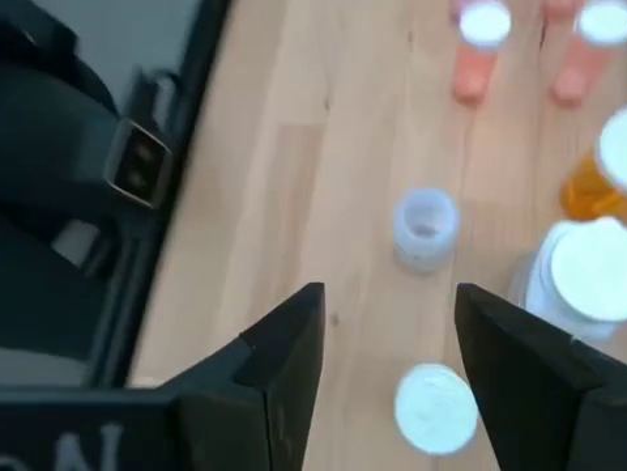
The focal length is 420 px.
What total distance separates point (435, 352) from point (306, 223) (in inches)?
4.38

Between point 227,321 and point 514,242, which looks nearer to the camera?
point 514,242

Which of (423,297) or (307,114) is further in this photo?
(307,114)

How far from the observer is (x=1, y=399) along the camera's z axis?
3.5 cm

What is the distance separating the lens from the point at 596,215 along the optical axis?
0.717 feet

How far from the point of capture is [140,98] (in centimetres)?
28.4

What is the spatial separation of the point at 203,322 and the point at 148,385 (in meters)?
0.05

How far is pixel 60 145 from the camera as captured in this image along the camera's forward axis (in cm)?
26.1

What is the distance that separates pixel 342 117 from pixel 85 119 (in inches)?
6.22

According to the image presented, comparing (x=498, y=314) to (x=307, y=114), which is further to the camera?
(x=307, y=114)

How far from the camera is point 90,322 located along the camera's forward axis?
0.940 feet

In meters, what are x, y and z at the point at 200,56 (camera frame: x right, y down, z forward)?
(-0.084, -0.134, 0.326)

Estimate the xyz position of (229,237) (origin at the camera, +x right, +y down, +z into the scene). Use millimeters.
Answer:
(-54, 1, 283)

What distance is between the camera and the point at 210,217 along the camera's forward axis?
0.951 ft

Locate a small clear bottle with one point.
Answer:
(426, 229)

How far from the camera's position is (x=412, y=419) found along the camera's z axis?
0.17 m

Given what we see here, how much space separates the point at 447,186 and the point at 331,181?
7.4cm

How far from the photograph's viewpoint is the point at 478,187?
0.831 ft
